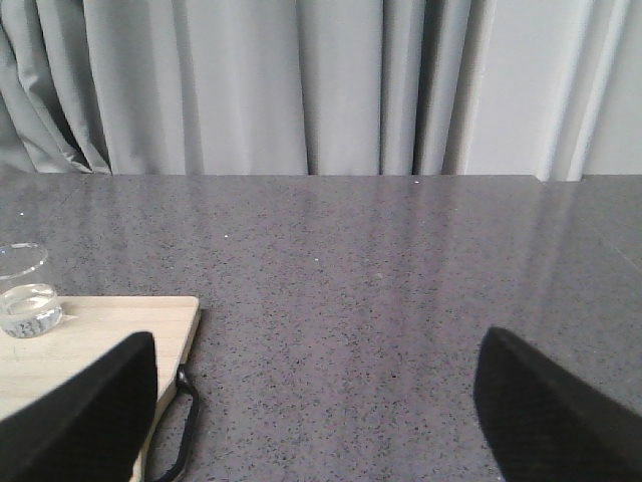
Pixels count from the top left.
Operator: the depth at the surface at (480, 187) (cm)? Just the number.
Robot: 73.1
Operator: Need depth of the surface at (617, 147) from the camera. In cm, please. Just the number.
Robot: 75.9
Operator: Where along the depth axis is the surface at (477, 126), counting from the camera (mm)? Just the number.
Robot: 737
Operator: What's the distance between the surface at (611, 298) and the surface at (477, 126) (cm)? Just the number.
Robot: 33.7
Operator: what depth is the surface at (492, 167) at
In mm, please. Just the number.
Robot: 772
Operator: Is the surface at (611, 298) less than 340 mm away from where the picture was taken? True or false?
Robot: False.
